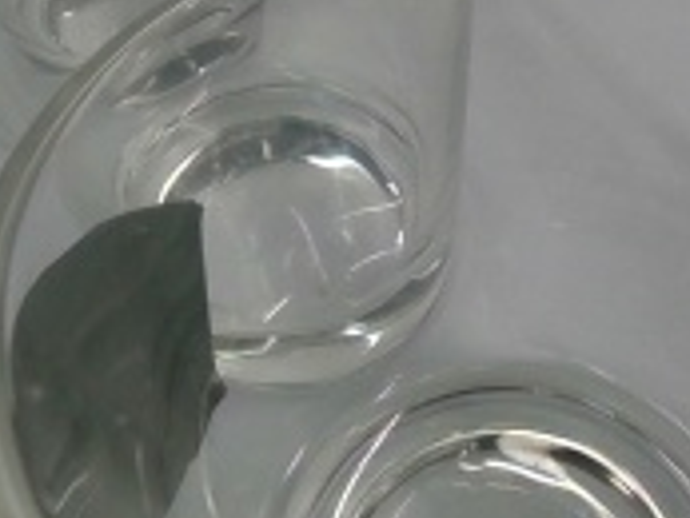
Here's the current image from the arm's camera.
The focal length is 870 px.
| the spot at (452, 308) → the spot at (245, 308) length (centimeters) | 3.6 |
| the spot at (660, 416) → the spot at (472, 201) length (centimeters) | 5.9 |
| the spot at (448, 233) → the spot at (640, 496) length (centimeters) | 6.5 |
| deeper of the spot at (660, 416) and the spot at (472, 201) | spot at (472, 201) |
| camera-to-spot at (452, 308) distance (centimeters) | 15.1 |
